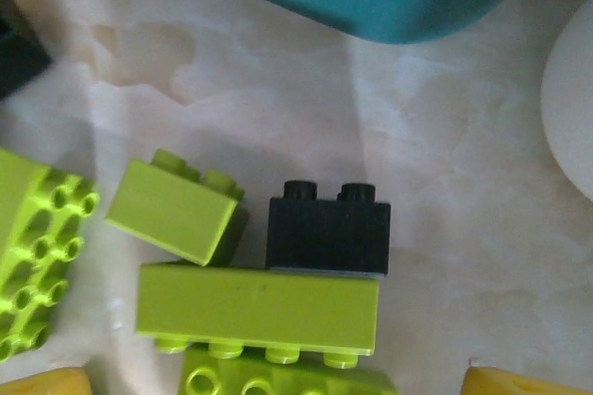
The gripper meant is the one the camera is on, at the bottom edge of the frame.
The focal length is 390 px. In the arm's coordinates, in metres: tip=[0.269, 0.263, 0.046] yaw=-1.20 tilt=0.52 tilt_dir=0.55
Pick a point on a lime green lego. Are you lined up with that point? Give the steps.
Lime green lego: at (22, 209)
Where the gripper would land: (282, 367)
Gap right in the picture: about -0.072 m
Gap up in the picture: about 0.045 m
Picture right, in the arm's axes = (cos(yaw), sin(yaw)) = (cos(-1.20), sin(-1.20)) = (0.362, -0.932)
Picture up, in the arm's axes = (-sin(yaw), cos(yaw)) = (0.932, 0.362)
Move = gap right * picture right + gap up * picture up = -0.072 * (0.362, -0.932) + 0.045 * (0.932, 0.362) = (0.016, 0.083) m
Goal = tip + move = (0.269, 0.263) + (0.016, 0.083) = (0.285, 0.346) m
Distance to move = sqrt(0.016^2 + 0.083^2) = 0.085 m
Lined up (within 0.02 m)? 0.085 >= 0.02, so no
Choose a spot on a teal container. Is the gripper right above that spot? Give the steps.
Teal container: at (395, 20)
Where the gripper would land: (282, 367)
Gap right in the picture: about 0.032 m
Gap up in the picture: about 0.099 m
Picture right, in the arm's axes = (cos(yaw), sin(yaw)) = (cos(-1.20), sin(-1.20)) = (0.362, -0.932)
Picture up, in the arm's axes = (-sin(yaw), cos(yaw)) = (0.932, 0.362)
Move = gap right * picture right + gap up * picture up = 0.032 * (0.362, -0.932) + 0.099 * (0.932, 0.362) = (0.104, 0.006) m
Goal = tip + move = (0.269, 0.263) + (0.104, 0.006) = (0.373, 0.269) m
Distance to move = sqrt(0.104^2 + 0.006^2) = 0.104 m
Lined up (within 0.02 m)? 0.104 >= 0.02, so no
